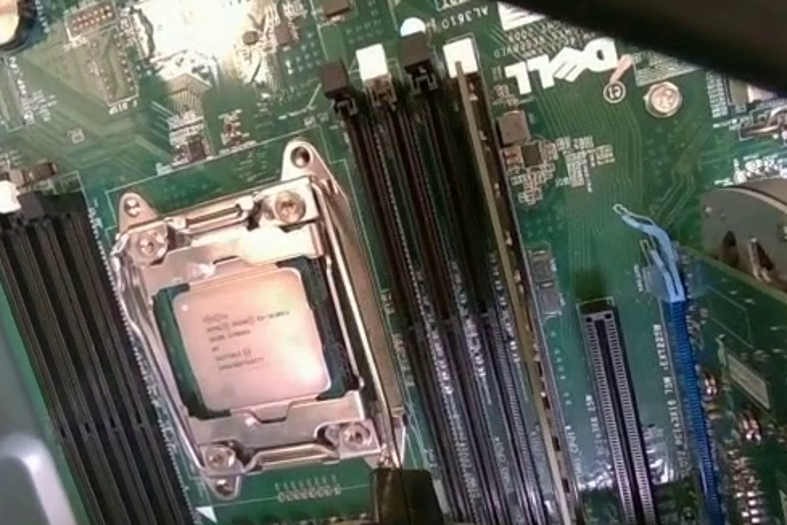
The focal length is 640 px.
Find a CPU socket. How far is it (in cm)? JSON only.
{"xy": [247, 292], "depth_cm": 18.3}
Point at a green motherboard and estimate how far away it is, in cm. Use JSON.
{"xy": [161, 82], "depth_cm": 18.3}
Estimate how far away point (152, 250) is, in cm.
19.0
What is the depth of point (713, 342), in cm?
13.6
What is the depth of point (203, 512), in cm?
21.4
